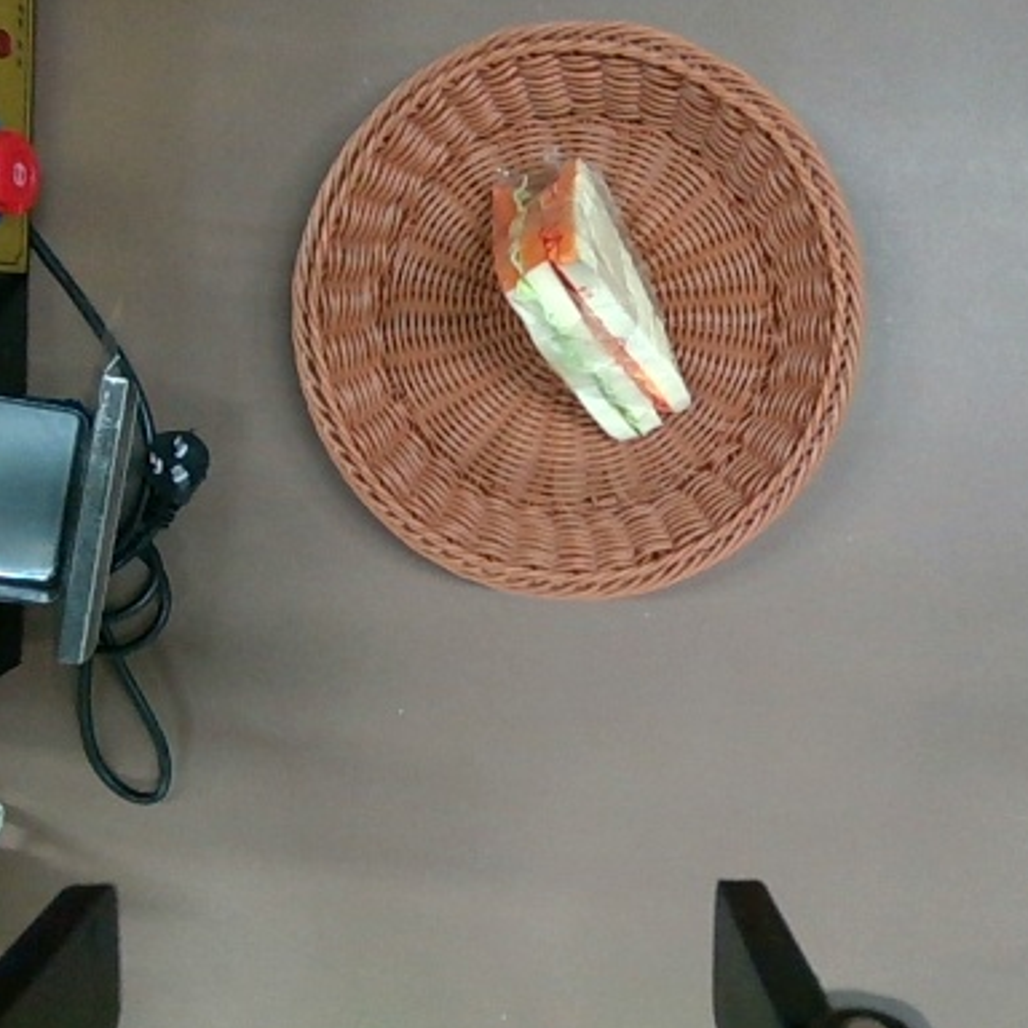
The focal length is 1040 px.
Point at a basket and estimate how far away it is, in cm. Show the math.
Location: (421, 426)
Edges: (578, 22), (578, 595)
Span in pixels = 595 − 22 = 573 px
Physical span ≈ 28.9 cm
Distance = focal length × physical span / span in pixels = 1040 × 28.9 / 573 = 52.5 cm
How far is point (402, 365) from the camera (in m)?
0.571
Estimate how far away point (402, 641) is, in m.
0.610
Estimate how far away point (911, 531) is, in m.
0.599
